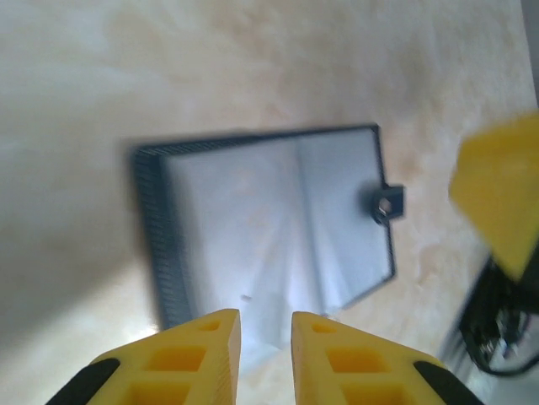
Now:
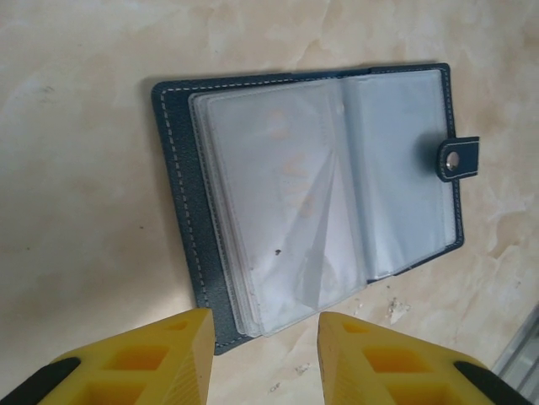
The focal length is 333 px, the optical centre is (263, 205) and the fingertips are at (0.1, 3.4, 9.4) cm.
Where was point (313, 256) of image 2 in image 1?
[276, 299]
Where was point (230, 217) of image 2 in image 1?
[204, 269]
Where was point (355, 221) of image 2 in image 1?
[309, 264]
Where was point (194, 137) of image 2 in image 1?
[168, 195]
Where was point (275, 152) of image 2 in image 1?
[241, 207]
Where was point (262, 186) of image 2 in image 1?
[231, 239]
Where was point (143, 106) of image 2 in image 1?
[121, 167]
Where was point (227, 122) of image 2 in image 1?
[199, 181]
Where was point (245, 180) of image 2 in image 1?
[216, 234]
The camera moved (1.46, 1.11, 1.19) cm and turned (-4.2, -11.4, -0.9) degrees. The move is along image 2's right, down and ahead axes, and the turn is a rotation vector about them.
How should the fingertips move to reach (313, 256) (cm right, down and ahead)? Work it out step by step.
Same point in image 1: (276, 299)
Lens distortion: small
Without the rotation = (276, 299) rotated by (4.2, 11.4, 0.9) degrees = (342, 276)
Parallax in x = 342 - 313 = 29 px
Pixels from centre = 342 - 263 = 79 px
Depth = (focal length · move right - pixels from centre · move ahead) / parallax = (333 · 1.46 - 79 · 1.19) / 29 = (486.18 - 94.01) / 29 = 392.17 / 29 = 13.5 cm
Right of the camera = (x - centre x) · depth / focal length = (313 - 263) · 13.5 / 333 = 2.0 cm
Down from the camera = (y - centre y) · depth / focal length = (256 - 205) · 13.5 / 333 = 2.1 cm
Offset = (right, down, depth) - fingertips = (2.0, 2.1, 13.5) - (0.1, 3.4, 9.4) = (1.9, -1.3, 4.1) cm
Is that point where the fingertips would close? no
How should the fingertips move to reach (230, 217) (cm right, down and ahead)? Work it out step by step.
Same point in image 1: (204, 269)
Lens distortion: small
Without the rotation = (204, 269) rotated by (4.2, 11.4, 0.9) degrees = (270, 243)
Parallax in x = 270 - 230 = 40 px
Pixels from centre = 270 - 263 = 7 px
Depth = (focal length · move right - pixels from centre · move ahead) / parallax = (333 · 1.46 - 7 · 1.19) / 40 = (486.18 - 8.33) / 40 = 477.85 / 40 = 11.9 cm
Right of the camera = (x - centre x) · depth / focal length = (230 - 263) · 11.9 / 333 = -1.2 cm
Down from the camera = (y - centre y) · depth / focal length = (217 - 205) · 11.9 / 333 = 0.4 cm
Offset = (right, down, depth) - fingertips = (-1.2, 0.4, 11.9) - (0.1, 3.4, 9.4) = (-1.3, -3.0, 2.5) cm
Is that point where the fingertips would close? no
